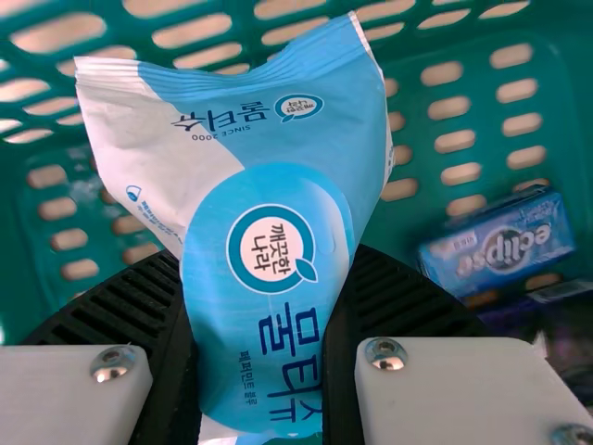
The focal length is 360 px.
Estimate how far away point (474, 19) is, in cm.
16.3
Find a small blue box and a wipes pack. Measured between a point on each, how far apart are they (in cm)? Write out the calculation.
Small blue box: at (498, 245), depth ≈ 17.8 cm
Wipes pack: at (254, 236), depth ≈ 8.3 cm
Offset in the image plane ≈ 11.0 cm
Depth offset = 17.8 - 8.3 = 9.5 cm
Distance = √(offset in the image plane² + depth offset²) = √(11.0² + 9.5²) = 14.5 cm
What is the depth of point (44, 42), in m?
0.102
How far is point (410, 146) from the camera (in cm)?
19.3
